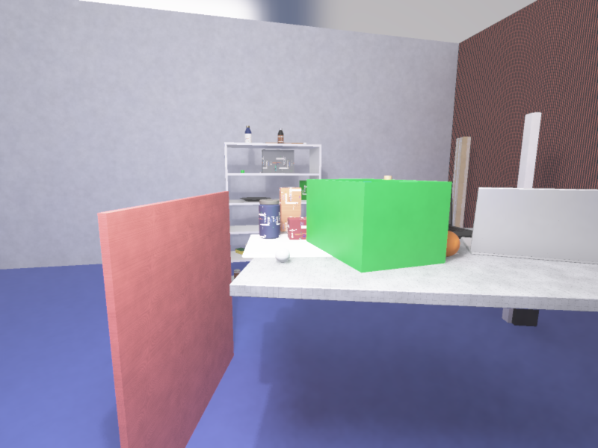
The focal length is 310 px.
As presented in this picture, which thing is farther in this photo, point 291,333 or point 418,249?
point 291,333

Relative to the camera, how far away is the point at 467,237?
3.738ft

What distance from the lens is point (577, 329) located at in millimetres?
1936

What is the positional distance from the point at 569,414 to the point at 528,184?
1205 mm

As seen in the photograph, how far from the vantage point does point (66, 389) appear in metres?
1.383

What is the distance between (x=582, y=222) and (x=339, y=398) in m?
1.069

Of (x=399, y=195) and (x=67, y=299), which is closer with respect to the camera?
(x=399, y=195)

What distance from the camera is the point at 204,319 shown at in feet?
4.067

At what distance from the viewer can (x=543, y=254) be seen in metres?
0.888

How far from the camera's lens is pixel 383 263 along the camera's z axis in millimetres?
787

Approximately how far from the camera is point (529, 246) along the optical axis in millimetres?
892

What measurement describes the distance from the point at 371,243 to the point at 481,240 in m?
0.399

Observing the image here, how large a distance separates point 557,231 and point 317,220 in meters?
0.665

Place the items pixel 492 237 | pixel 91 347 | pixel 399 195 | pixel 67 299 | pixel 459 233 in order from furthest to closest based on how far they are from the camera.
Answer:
pixel 67 299 > pixel 91 347 > pixel 459 233 > pixel 492 237 > pixel 399 195

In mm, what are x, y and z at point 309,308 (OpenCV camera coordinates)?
(71, 598, 2215)

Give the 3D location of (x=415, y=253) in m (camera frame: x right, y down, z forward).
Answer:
(0.304, 0.077, 0.816)

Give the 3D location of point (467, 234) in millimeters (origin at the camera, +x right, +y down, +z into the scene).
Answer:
(647, 39, 1207)

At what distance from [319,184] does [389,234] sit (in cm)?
30.1

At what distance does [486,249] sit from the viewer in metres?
0.934

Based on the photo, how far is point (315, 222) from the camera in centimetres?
103.0

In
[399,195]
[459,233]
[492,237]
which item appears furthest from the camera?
[459,233]

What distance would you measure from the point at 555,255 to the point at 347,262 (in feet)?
1.932

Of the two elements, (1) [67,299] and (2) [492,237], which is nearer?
(2) [492,237]
